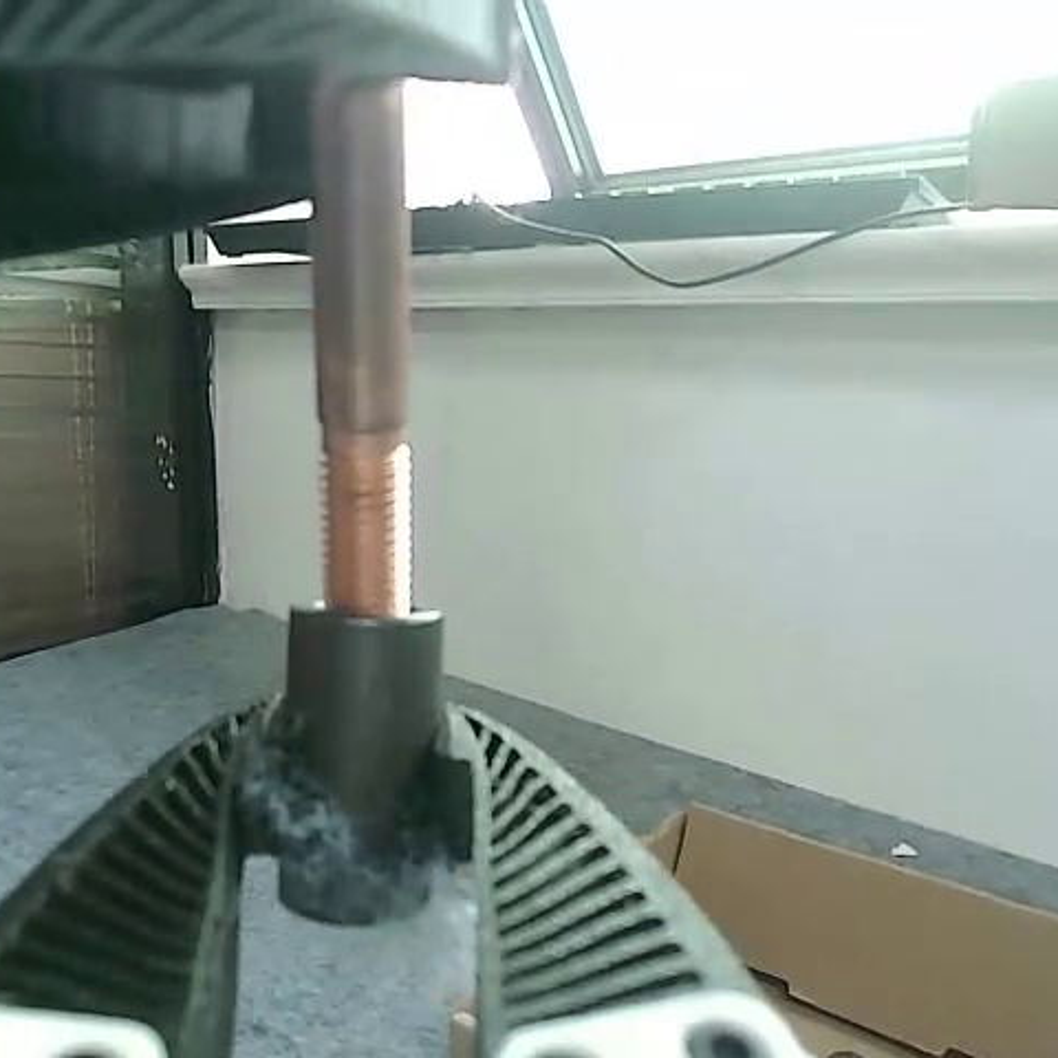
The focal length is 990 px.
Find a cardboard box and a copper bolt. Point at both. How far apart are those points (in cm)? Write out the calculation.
Cardboard box: at (887, 959), depth ≈ 32.1 cm
Copper bolt: at (362, 221), depth ≈ 10.3 cm
Difference across the image ≈ 23.1 cm
Depth difference = 32.1 - 10.3 = 21.8 cm
Total distance = √(difference across the image² + depth difference²) = √(23.1² + 21.8²) = 31.8 cm
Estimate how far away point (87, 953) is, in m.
0.082
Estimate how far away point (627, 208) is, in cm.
50.5
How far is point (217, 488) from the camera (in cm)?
83.6
